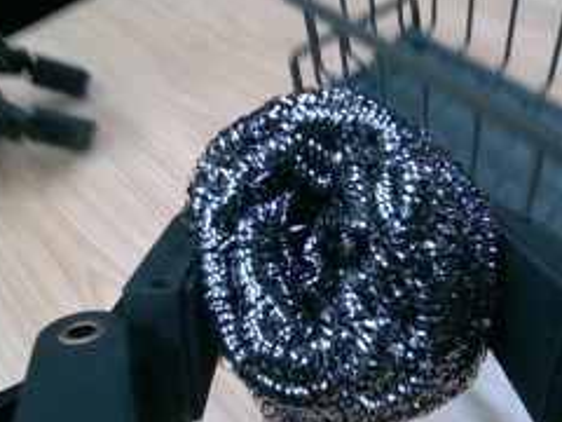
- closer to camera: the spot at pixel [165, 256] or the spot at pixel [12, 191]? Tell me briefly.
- I'd say the spot at pixel [165, 256].
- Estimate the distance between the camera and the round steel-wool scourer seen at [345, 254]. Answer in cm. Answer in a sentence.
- The camera is 8.1 centimetres from the round steel-wool scourer seen at [345, 254].
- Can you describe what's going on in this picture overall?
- A dark gripper is holding a shiny, curly metal scourer close to the camera. Behind it are a light wood-patterned surface and part of a dark wire basket. Two blurry black, rod-like ends poke in from the left.
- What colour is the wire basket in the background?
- The wire basket is dark grey or black.
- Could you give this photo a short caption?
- Steel scourer held in a gripper
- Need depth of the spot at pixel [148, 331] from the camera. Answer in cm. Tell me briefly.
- The spot at pixel [148, 331] sits about 7.6 centimetres away.
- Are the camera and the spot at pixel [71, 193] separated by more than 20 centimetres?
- Yes.
